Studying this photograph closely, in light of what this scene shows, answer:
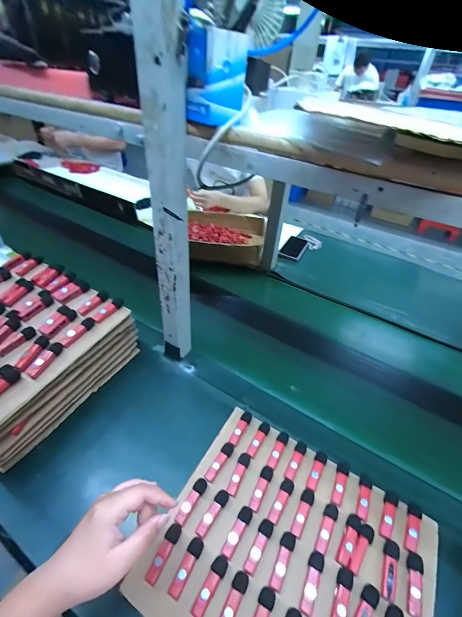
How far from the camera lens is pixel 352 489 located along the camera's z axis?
1.529ft

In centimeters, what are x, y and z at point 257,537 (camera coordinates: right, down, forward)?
(3.7, 32.2, 41.5)

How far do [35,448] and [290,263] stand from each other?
0.839 m

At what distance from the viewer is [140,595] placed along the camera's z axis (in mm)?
366

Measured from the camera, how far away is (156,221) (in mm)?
451

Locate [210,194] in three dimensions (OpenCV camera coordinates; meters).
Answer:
(-0.083, -0.456, 1.181)

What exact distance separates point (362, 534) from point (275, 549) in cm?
12.8

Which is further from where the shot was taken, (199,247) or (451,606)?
(199,247)

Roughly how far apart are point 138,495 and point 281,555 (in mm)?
239

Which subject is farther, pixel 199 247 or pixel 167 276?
pixel 199 247

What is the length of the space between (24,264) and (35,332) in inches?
9.65

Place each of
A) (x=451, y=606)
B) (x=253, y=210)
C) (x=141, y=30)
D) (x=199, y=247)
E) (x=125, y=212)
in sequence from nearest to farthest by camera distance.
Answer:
(x=141, y=30), (x=451, y=606), (x=199, y=247), (x=125, y=212), (x=253, y=210)

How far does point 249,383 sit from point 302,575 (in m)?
0.301

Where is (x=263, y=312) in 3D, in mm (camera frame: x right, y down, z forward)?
(103, 14, 949)

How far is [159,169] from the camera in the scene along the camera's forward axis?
1.308 ft

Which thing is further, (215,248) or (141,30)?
(215,248)

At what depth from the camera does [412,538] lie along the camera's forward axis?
1.382 ft

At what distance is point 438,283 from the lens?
102.6cm

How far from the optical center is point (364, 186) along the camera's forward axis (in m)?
0.321

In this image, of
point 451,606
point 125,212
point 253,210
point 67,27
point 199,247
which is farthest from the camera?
point 253,210

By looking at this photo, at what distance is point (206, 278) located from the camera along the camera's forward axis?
96.9cm

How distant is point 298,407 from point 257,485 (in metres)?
0.172

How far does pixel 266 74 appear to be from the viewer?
48.2 cm
